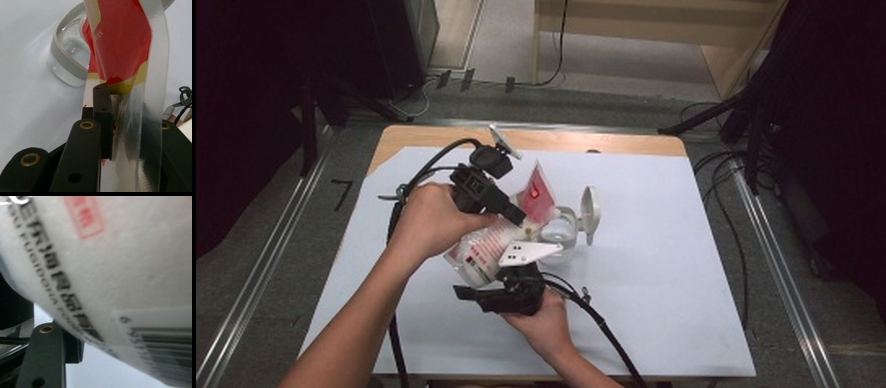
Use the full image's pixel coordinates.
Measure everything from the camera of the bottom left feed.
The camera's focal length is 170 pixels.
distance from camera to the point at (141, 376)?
Maybe 15.9cm.

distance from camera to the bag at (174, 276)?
Maybe 4.1cm.

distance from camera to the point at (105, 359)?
Maybe 18.9cm.

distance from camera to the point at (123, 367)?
Maybe 17.3cm.

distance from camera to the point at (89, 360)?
Maybe 19.6cm.

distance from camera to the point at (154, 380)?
Maybe 15.2cm.

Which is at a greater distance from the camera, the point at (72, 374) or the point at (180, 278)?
The point at (72, 374) is farther.

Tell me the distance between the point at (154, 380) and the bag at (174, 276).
Close to 14.2cm.

